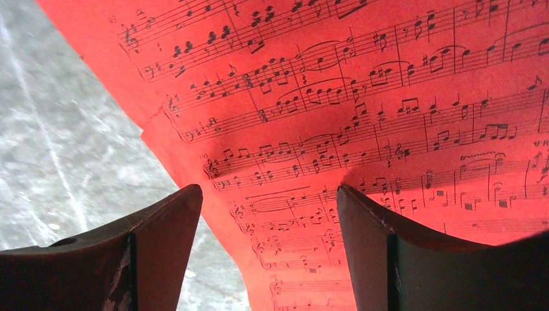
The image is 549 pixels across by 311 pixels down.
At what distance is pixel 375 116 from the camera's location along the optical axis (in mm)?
123

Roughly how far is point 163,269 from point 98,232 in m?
0.029

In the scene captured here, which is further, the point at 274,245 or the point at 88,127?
the point at 274,245

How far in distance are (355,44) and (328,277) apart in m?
0.151

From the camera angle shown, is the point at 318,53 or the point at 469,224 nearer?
the point at 318,53

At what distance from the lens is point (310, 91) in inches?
4.77

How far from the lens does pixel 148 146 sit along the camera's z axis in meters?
0.152

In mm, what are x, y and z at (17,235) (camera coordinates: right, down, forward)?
(-211, 65, 224)

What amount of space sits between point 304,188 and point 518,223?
11.0 centimetres

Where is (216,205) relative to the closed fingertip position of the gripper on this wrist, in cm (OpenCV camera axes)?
(-3.2, 1.2, 2.1)

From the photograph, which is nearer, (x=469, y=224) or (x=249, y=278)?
(x=469, y=224)

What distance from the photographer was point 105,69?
0.422 feet

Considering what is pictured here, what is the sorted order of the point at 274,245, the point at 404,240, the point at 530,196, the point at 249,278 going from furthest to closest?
the point at 249,278 > the point at 274,245 > the point at 530,196 > the point at 404,240

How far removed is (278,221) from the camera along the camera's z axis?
6.69 inches

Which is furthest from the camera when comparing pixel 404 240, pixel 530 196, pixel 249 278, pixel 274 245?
pixel 249 278

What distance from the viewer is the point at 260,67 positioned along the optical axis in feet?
0.388

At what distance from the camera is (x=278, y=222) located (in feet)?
0.558

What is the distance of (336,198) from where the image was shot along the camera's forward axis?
0.151 meters

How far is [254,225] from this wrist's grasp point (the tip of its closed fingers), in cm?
3.7

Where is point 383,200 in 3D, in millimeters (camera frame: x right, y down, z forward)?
(55, 24, 148)

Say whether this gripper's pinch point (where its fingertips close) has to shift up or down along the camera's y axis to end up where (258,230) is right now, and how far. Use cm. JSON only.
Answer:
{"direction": "down", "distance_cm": 2.9}

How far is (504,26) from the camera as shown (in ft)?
0.321

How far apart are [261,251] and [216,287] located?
7.2 cm

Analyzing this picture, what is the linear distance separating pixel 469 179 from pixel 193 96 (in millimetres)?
136

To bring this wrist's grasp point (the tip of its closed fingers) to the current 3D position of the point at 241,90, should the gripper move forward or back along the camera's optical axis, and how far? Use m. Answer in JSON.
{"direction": "back", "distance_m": 0.024}

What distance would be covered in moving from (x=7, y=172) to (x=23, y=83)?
78 mm

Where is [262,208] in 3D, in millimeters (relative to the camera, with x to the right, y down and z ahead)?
(-10, 32, 165)
